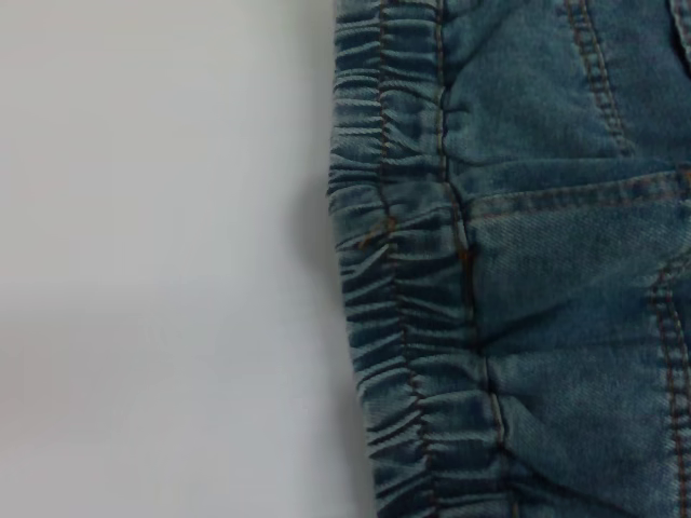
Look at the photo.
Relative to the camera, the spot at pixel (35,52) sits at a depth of 29 centimeters.
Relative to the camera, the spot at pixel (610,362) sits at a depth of 23 centimeters.
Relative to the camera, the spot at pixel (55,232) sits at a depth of 26 centimeters.
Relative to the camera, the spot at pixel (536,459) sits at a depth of 22 centimeters.
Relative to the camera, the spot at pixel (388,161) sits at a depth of 26 centimeters.
